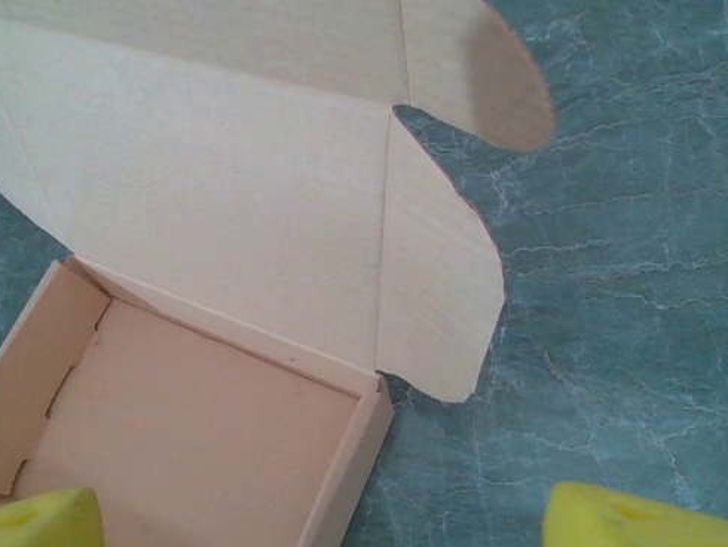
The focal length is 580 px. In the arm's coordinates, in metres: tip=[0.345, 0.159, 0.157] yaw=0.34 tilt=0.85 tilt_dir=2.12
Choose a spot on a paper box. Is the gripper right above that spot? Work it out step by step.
Paper box: at (184, 100)
Spot straight below the gripper: (408, 516)
Offset right in the picture ~ -0.039 m
Offset up in the picture ~ 0.100 m
Picture right, in the arm's axes = (cos(yaw), sin(yaw)) = (cos(0.34), sin(0.34)) = (0.943, 0.333)
Picture up, in the arm's axes = (-sin(yaw), cos(yaw)) = (-0.333, 0.943)
Move = offset right * picture right + offset up * picture up = -0.039 * (0.943, 0.333) + 0.100 * (-0.333, 0.943) = (-0.070, 0.081) m
Target = tip + move = (0.345, 0.159) + (-0.070, 0.081) = (0.275, 0.240) m
Distance to move = sqrt((-0.070)**2 + 0.081**2) = 0.107 m
Lined up (within 0.02 m)? 0.107 >= 0.02, so no
